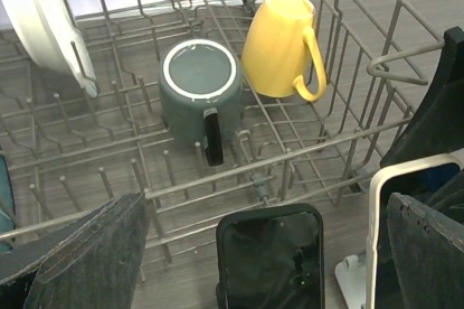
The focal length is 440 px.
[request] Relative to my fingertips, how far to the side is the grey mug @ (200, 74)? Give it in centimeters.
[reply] left: 6.8 centimeters
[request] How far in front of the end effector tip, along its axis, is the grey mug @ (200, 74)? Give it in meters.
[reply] 0.245 meters
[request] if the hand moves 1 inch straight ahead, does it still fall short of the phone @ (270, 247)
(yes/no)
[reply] yes
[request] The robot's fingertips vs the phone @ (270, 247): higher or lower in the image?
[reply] higher
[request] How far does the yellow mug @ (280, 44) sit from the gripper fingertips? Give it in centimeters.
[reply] 34.0 centimeters
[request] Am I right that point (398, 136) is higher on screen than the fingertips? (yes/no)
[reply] yes
